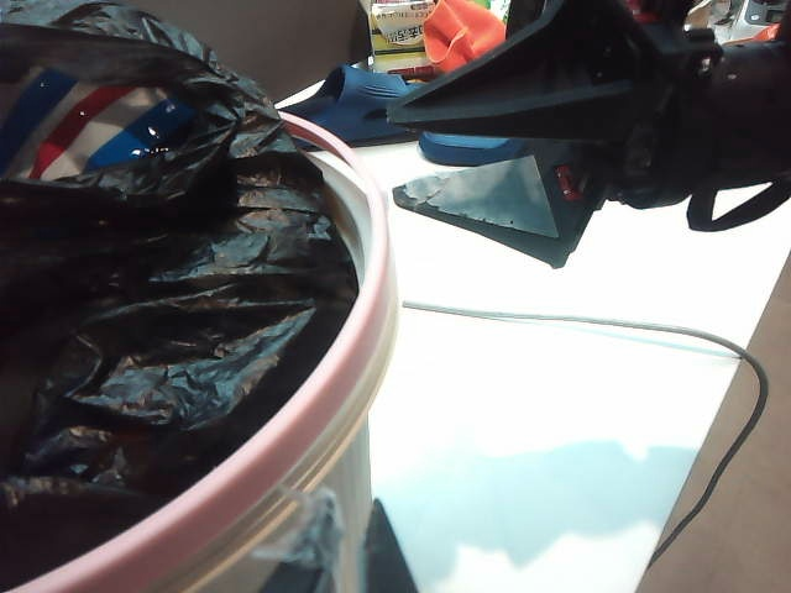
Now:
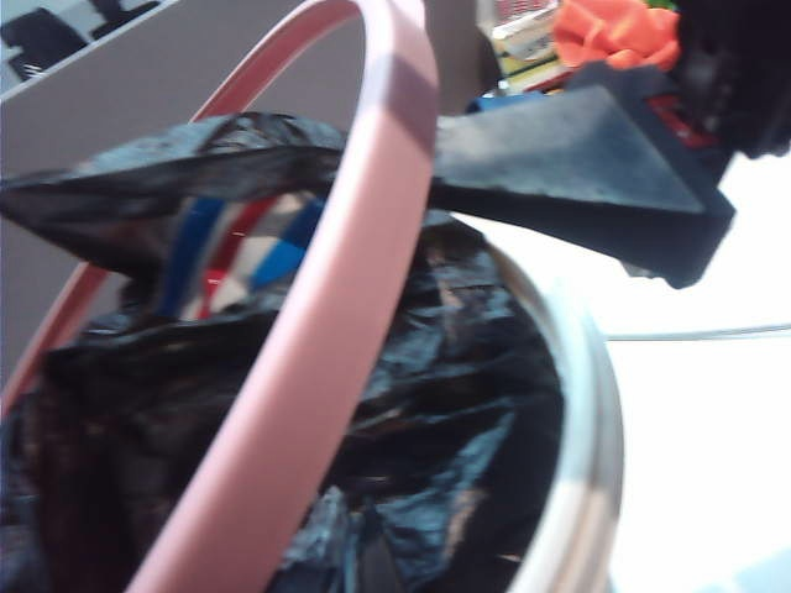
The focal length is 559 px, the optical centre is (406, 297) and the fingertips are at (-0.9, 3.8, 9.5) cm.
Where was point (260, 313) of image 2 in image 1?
[101, 188]
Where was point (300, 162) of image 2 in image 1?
[159, 61]
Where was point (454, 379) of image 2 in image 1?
[270, 277]
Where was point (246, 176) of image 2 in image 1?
[102, 60]
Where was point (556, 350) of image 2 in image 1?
[361, 276]
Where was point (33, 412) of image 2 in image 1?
out of view
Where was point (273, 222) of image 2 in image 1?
[120, 112]
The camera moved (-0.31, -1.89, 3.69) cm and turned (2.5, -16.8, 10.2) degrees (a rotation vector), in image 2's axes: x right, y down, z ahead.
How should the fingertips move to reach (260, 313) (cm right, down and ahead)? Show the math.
Same point in image 1: (101, 188)
Lens distortion: small
Corrected for the turn = (101, 188) rotated by (-2.5, 16.8, -10.2) degrees = (279, 259)
Parallax in y = 259 − 313 = -54 px
Pixels from centre = 259 − 297 = -38 px
Depth = (focal length × move down − pixels from centre × move ahead) / parallax = (559 × (-1.89) − (-38) × 3.69) / (-54) = (-1056.51 − (-140.22)) / (-54) = -916.29 / (-54) = 17.0 cm
Right of the camera = (x − centre x) × depth / focal length = (260 − 406) × 17.0 / 559 = -4.4 cm
Down from the camera = (y − centre y) × depth / focal length = (313 − 297) × 17.0 / 559 = 0.5 cm
From the fingertips = (right, down, depth) − fingertips = (-4.4, 0.5, 17.0) − (-0.9, 3.8, 9.5) = (-3.5, -3.3, 7.5) cm
Would closing now pinch that exact spot? no
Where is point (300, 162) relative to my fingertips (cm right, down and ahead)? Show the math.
Same point in image 1: (159, 61)
Lens distortion: small
Corrected for the turn = (159, 61) rotated by (-2.5, 16.8, -10.2) degrees = (307, 137)
Parallax in y = 137 − 162 = -25 px
Pixels from centre = 137 − 297 = -160 px
Depth = (focal length × move down − pixels from centre × move ahead) / parallax = (559 × (-1.89) − (-160) × 3.69) / (-25) = (-1056.51 − (-590.4)) / (-25) = -466.11 / (-25) = 18.6 cm
Right of the camera = (x − centre x) × depth / focal length = (300 − 406) × 18.6 / 559 = -3.5 cm
Down from the camera = (y − centre y) × depth / focal length = (162 − 297) × 18.6 / 559 = -4.5 cm
From the fingertips = (right, down, depth) − fingertips = (-3.5, -4.5, 18.6) − (-0.9, 3.8, 9.5) = (-2.6, -8.3, 9.1) cm
Would closing now pinch that exact spot? no
